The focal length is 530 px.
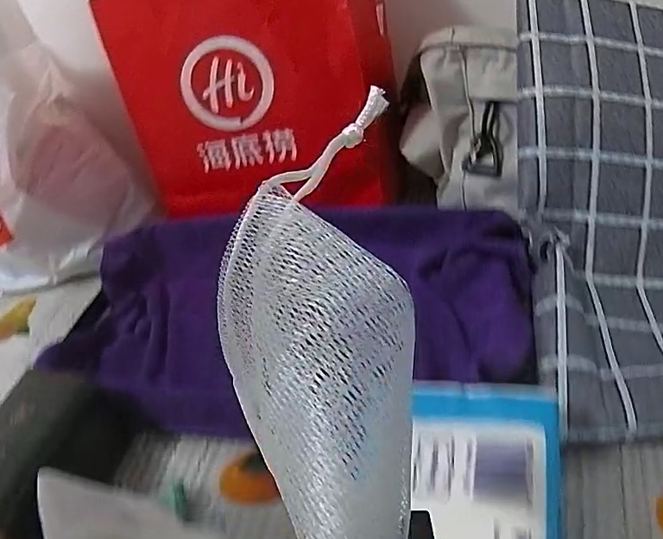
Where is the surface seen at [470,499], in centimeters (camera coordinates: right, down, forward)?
(5.5, 9.0, 19.1)

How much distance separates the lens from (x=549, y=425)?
212 millimetres

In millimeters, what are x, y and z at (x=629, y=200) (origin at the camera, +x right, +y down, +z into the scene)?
(200, -56, 323)

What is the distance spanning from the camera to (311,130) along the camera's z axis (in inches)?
17.41

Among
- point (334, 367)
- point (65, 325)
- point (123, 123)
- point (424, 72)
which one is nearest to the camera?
point (334, 367)

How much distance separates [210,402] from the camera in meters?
0.298

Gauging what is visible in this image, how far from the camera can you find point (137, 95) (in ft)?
1.504

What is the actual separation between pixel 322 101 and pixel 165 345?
0.231m

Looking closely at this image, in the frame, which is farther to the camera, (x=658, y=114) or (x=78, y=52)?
(x=78, y=52)

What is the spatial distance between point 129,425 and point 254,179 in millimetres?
248

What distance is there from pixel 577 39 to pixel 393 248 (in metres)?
0.221

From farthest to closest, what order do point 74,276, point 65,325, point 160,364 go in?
point 74,276 > point 65,325 > point 160,364

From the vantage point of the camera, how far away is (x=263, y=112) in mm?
442

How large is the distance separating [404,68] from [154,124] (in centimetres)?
24.2

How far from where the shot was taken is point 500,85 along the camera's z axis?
15.15 inches

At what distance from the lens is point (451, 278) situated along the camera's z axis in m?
0.357

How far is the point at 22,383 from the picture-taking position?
1.022 feet

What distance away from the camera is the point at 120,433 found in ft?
1.045

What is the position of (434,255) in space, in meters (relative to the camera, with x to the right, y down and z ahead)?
(0.073, -0.011, 0.376)

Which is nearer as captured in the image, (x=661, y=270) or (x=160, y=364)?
(x=661, y=270)

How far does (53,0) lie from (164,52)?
256mm

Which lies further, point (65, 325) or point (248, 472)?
point (65, 325)
